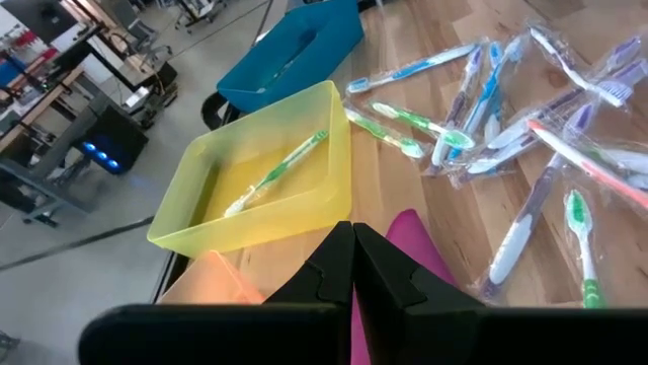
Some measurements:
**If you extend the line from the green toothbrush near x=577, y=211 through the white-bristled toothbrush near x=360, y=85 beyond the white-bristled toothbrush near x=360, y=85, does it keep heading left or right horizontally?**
left

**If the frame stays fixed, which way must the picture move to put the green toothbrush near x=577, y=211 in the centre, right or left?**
left

